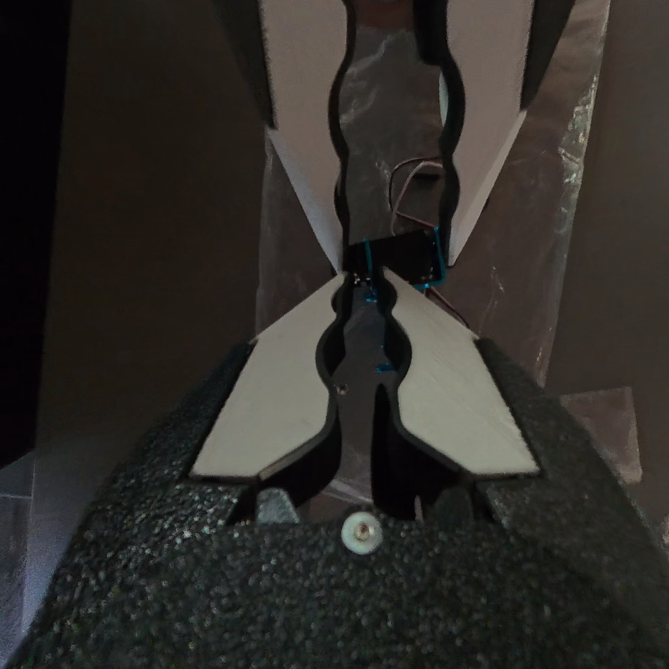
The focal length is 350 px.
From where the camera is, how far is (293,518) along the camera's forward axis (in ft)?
0.197

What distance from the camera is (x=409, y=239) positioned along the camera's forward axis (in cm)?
14.7

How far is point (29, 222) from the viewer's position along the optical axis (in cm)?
22.2

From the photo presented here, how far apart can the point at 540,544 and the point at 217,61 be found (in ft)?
0.827

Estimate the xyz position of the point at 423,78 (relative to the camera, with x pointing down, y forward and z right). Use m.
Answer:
(-0.139, 0.174, 0.049)

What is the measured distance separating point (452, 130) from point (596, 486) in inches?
4.36

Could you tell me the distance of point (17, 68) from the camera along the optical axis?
0.645 feet

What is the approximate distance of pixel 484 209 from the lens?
0.182 metres

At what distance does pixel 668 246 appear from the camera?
16.9cm

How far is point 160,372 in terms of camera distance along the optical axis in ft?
0.773

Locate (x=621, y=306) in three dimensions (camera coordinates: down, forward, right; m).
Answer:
(-0.016, 0.179, 0.162)

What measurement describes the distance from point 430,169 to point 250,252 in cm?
11.5

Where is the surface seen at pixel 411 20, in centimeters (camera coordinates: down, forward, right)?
(-12.4, 12.5, 3.1)

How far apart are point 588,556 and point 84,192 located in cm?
28.0

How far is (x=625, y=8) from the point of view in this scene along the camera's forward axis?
5.95 inches

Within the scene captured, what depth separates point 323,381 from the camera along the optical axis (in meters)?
0.086

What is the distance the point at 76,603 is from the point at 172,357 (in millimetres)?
191

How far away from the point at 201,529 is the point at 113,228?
21.9cm
